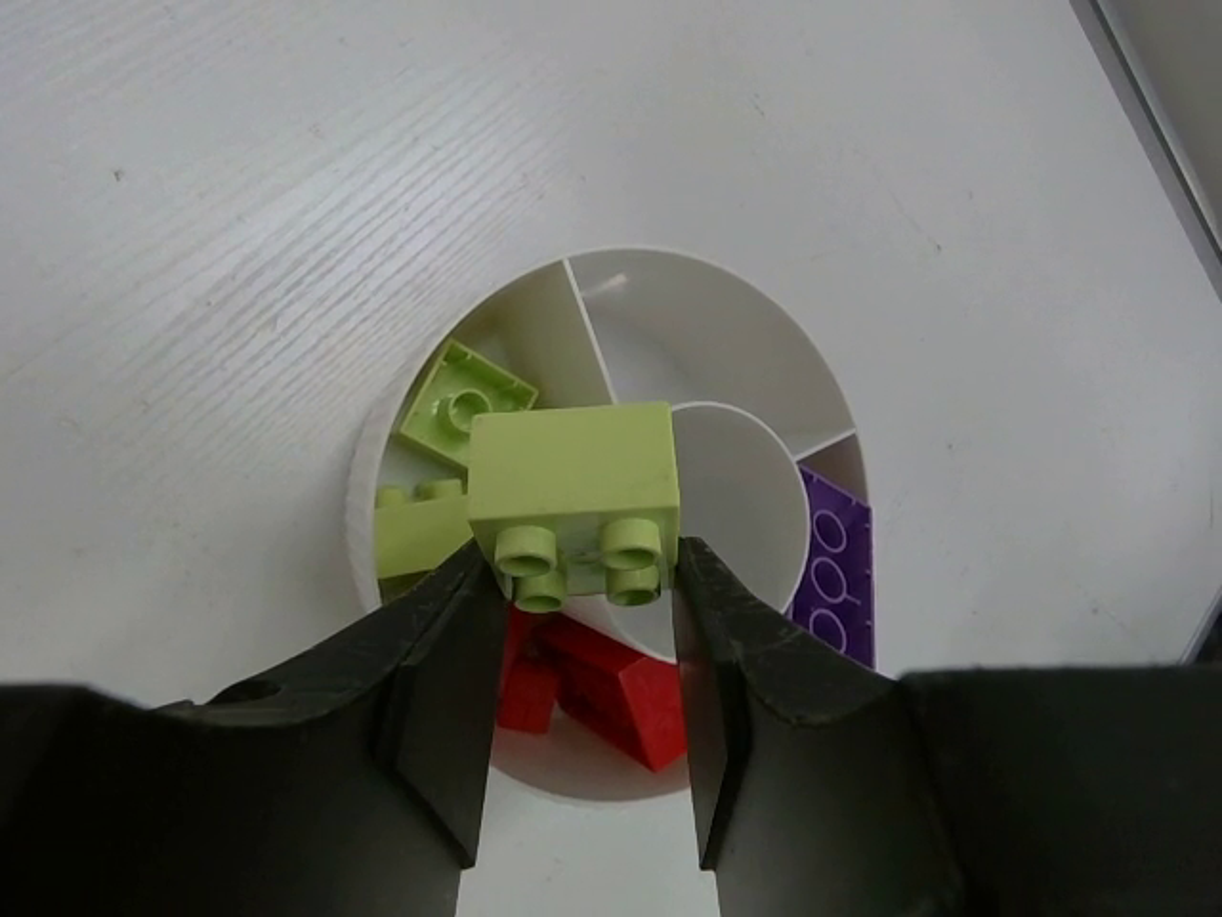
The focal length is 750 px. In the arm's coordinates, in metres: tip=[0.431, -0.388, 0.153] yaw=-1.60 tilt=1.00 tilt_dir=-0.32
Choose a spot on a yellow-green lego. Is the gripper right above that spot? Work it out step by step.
Yellow-green lego: pixel (575, 486)
Spot straight below the gripper: (587, 550)
Gap right in the picture ≈ -0.012 m
Gap up in the picture ≈ 0.012 m
Picture right, in the arm's axes = (cos(yaw), sin(yaw)) = (cos(-1.60), sin(-1.60)) = (-0.029, -1.000)
Picture up, in the arm's axes = (-sin(yaw), cos(yaw)) = (1.000, -0.029)
Move = gap right × picture right + gap up × picture up = -0.012 × (-0.029, -1.000) + 0.012 × (1.000, -0.029) = (0.012, 0.012) m
New position = tip + move = (0.431, -0.388) + (0.012, 0.012) = (0.443, -0.376) m
Distance to move = √(0.012² + 0.012²) = 0.017 m
Lined up (within 0.02 m)? 0.017 < 0.02, so yes
